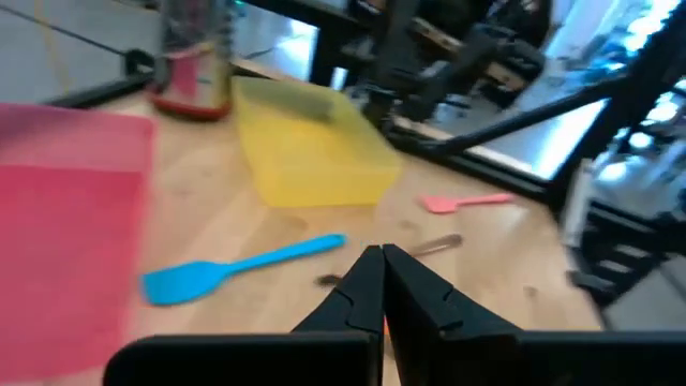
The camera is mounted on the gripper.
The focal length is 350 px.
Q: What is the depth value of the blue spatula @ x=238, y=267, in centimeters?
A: approx. 32.9 cm
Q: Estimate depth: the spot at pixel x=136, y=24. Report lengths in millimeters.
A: approx. 3330 mm
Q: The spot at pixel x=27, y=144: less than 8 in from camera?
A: nope
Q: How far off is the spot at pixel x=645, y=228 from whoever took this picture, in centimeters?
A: approx. 62.5 cm
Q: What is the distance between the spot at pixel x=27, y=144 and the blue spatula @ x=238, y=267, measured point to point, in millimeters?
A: approx. 253 mm
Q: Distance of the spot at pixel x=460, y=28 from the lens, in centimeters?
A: approx. 29.8 cm
